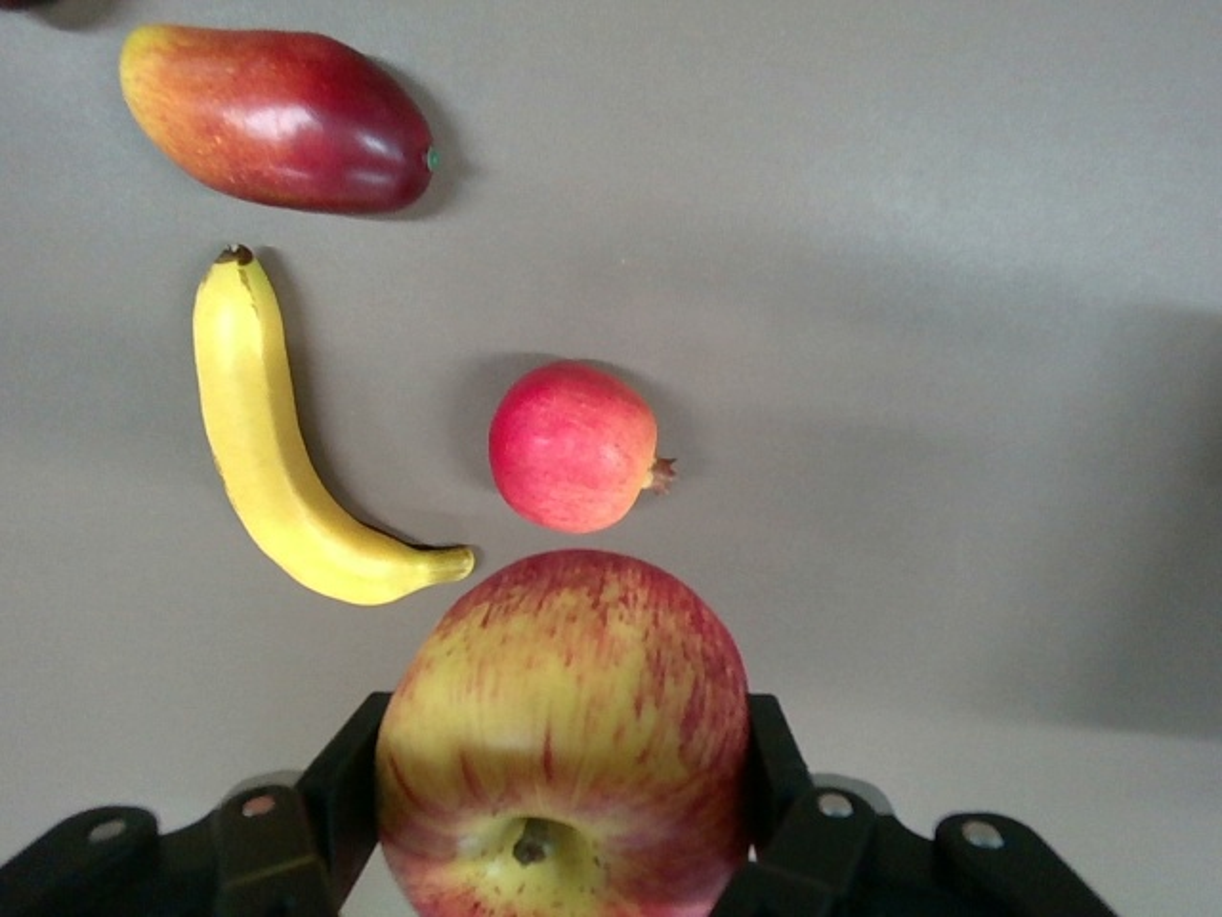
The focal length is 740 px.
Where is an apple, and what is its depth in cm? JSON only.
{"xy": [564, 734], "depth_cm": 11.6}
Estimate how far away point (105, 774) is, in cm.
44.7
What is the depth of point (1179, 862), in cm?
52.5
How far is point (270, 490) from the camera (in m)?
0.350
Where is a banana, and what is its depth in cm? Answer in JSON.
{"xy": [287, 461], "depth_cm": 35.2}
